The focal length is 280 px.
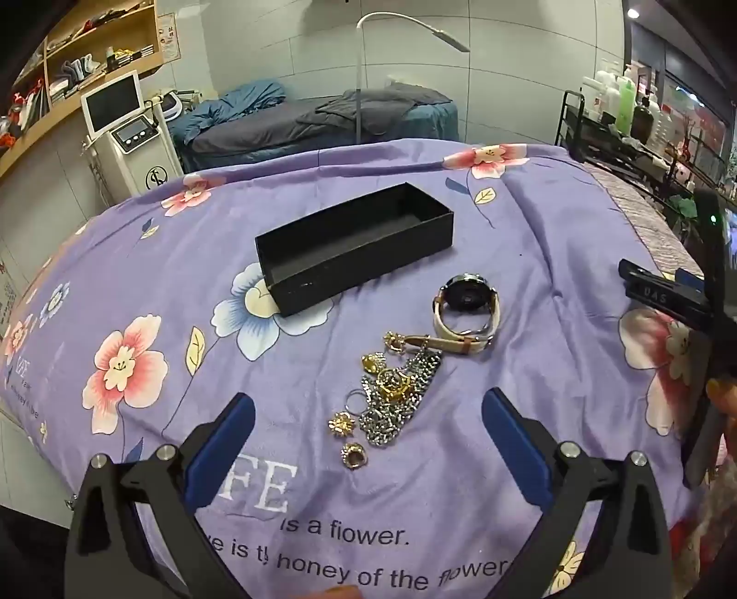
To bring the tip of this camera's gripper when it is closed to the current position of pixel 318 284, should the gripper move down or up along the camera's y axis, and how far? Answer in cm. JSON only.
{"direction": "up", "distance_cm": 6.1}

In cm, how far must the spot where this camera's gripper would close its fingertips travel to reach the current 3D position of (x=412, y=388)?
6.6

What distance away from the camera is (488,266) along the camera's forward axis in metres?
0.249

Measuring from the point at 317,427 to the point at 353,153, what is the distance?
47.7 cm

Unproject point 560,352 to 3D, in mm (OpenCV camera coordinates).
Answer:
(135, 28, 164)

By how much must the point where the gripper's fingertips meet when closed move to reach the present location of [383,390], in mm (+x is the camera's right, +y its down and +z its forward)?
(10, 19, 57)

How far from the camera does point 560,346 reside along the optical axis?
167mm

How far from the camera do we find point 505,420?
89 millimetres

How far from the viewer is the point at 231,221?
441 mm

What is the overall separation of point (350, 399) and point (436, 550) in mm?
119

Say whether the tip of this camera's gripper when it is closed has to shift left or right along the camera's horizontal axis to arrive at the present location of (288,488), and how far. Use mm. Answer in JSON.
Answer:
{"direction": "left", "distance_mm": 53}

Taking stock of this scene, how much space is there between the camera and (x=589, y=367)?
0.477ft

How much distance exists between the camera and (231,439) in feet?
0.284

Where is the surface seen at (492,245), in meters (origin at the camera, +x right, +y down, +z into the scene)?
(0.128, -0.069, 0.267)

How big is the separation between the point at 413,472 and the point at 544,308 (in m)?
0.160

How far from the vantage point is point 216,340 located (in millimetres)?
262

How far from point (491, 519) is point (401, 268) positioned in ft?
0.758

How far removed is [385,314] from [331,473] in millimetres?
136

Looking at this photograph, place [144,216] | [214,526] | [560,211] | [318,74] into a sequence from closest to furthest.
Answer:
[214,526] → [560,211] → [144,216] → [318,74]

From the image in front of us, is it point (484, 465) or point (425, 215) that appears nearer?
point (484, 465)

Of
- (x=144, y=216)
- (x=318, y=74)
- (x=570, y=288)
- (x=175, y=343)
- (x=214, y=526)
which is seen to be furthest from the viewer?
(x=318, y=74)

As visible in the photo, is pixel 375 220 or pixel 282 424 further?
pixel 375 220

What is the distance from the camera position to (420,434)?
16.5 centimetres

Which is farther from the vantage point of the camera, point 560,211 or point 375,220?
point 375,220

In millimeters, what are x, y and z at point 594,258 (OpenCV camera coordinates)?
(207, -49, 193)

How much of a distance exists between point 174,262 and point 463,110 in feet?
4.581

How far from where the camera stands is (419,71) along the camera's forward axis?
3.340ft
